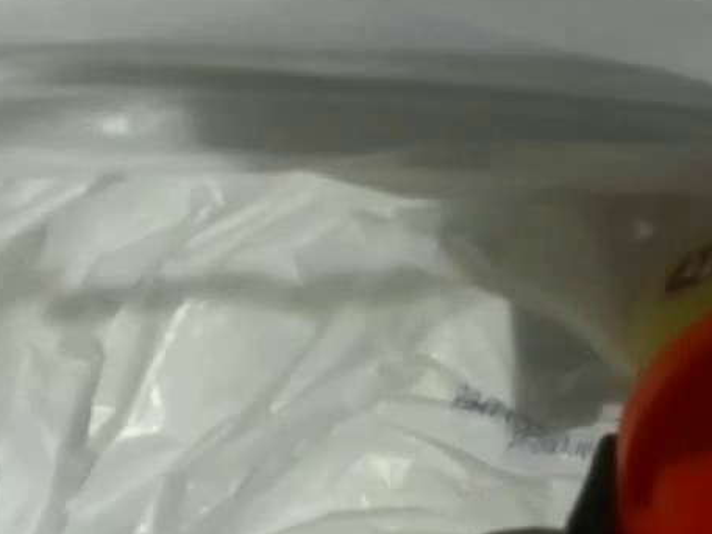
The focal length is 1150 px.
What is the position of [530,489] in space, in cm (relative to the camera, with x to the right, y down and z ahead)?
(3.1, 4.0, 20.1)

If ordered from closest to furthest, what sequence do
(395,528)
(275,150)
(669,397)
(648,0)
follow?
(669,397), (648,0), (275,150), (395,528)

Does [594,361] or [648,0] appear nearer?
[648,0]

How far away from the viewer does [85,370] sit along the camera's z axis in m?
0.195

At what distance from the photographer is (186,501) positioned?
0.670ft

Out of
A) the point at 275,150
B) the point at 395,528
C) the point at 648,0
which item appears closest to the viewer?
the point at 648,0

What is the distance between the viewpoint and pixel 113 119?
0.591 feet

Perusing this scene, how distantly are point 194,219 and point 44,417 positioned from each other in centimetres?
4.2

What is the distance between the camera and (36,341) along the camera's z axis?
0.639 feet

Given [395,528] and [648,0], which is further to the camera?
[395,528]

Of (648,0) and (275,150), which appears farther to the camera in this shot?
(275,150)

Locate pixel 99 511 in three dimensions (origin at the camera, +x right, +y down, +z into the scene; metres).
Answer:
(-0.043, 0.042, 0.204)

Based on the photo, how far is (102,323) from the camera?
0.633 ft

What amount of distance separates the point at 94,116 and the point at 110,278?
2.6cm

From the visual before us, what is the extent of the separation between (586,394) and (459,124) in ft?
0.173

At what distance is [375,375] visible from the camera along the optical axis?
0.195 metres

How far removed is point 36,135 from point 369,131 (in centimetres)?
4.9

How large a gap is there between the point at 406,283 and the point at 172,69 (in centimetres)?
4.8

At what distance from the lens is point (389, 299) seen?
0.623 ft

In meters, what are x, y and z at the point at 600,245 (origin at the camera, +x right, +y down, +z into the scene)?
(0.038, -0.003, 0.178)

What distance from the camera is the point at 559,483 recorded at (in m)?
0.199

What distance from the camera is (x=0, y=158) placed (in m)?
0.185
